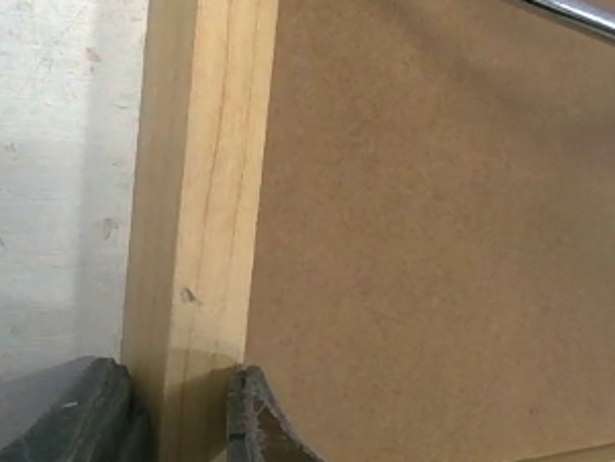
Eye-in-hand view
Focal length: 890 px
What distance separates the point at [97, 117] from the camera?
approx. 13.0 centimetres
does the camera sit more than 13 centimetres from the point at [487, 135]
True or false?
true
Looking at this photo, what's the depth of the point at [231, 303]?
approx. 14.1 centimetres
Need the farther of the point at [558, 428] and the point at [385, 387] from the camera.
the point at [558, 428]
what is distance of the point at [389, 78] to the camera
approx. 16.5 centimetres
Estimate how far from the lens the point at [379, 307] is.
approx. 17.2 centimetres
